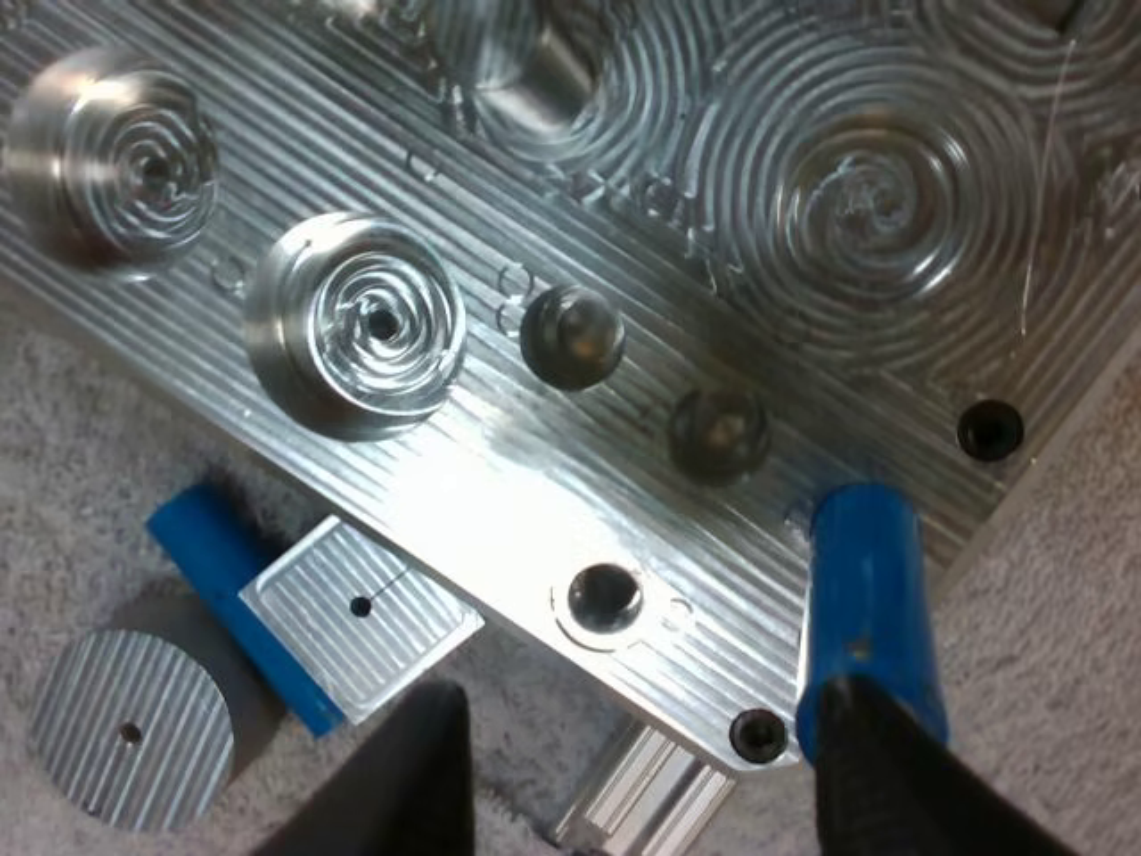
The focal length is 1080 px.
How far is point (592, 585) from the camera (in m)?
0.198
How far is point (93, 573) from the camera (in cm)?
27.4
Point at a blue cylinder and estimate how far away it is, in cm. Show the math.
Position in the image: (865, 609)
Opposite edges: (804, 627), (928, 610)
Span in the image = sqrt((928 - 804)**2 + (627 - 610)**2) = 125 px
Actual span ~ 1.8 cm
Depth = focal length * actual span / span in the image = 1080 * 1.8 / 125 = 15.6 cm
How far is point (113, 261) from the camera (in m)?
0.201
